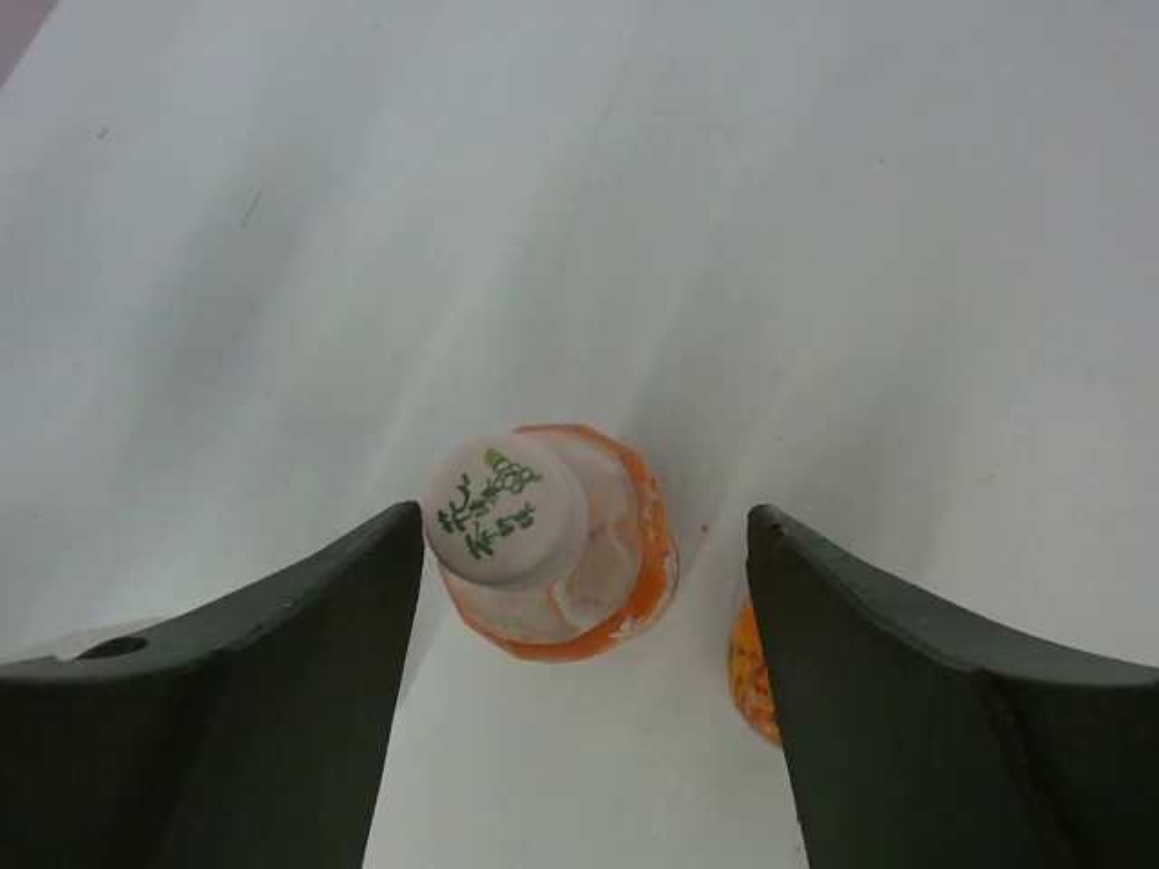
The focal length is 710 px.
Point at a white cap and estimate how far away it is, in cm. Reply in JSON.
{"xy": [504, 507], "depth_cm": 13.3}
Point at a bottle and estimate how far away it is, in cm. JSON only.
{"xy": [545, 524], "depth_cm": 13.3}
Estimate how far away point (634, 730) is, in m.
0.33
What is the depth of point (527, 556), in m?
0.13
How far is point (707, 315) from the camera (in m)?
0.37
